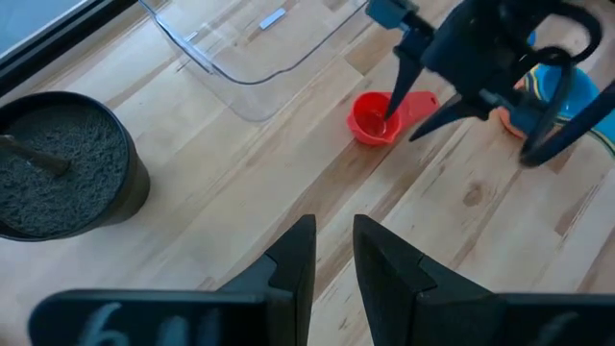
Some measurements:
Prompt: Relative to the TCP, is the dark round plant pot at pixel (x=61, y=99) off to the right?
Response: No.

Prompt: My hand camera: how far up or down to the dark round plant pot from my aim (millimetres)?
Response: 28 mm up.

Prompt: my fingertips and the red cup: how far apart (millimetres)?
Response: 284 mm.

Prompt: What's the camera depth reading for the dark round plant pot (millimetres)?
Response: 255 mm.

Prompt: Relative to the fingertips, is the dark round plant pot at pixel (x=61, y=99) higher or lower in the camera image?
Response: Higher.

